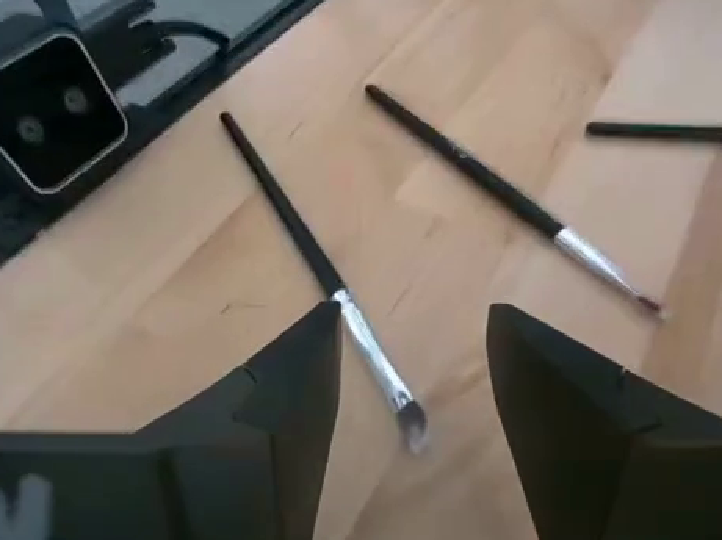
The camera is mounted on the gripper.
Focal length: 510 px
Query: In centimeters, how far is the silver ferrule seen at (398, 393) from the fingertips along x, y and z, given camera axes x right, y down, z forward? Positive values mean it lies in that axis's positive direction from the fingertips.
Result: (-0.4, 1.5, 2.9)
Query: How would the fingertips need to move, in centimeters along the camera axes x right, y down, z forward, to reach the thin paintbrush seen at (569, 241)? Give x, y, z.
Result: (5.1, -2.7, 5.2)
